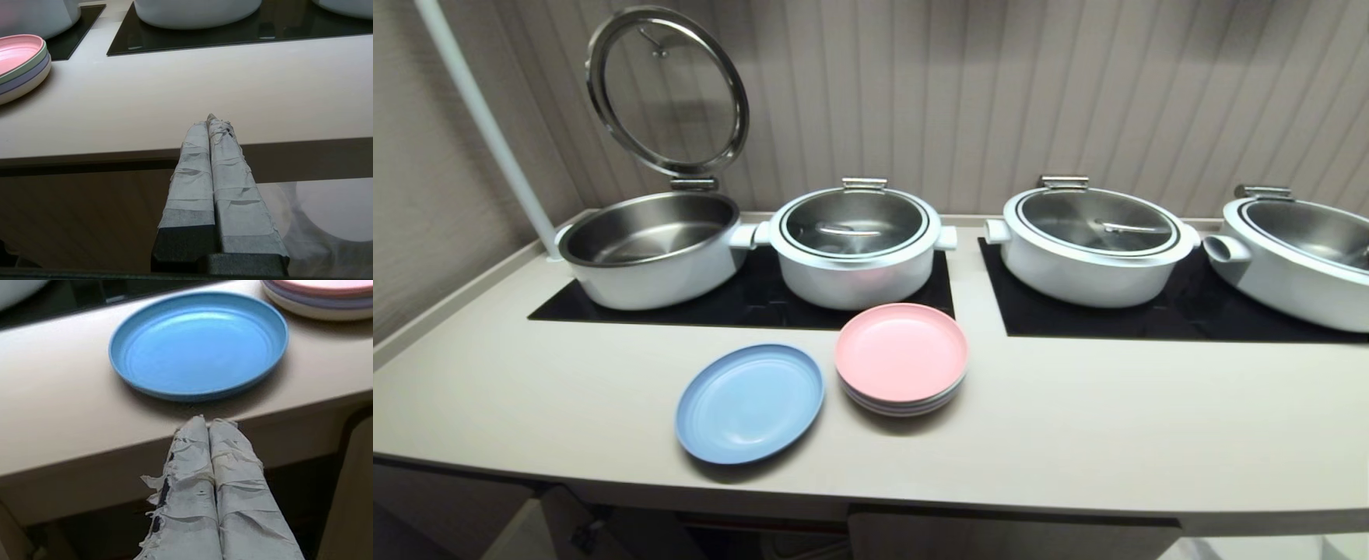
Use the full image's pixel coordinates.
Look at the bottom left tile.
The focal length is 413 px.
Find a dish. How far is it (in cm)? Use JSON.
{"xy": [198, 344], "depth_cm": 48.2}
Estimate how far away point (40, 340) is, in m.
0.537
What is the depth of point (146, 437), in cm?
39.6
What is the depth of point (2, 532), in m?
0.426
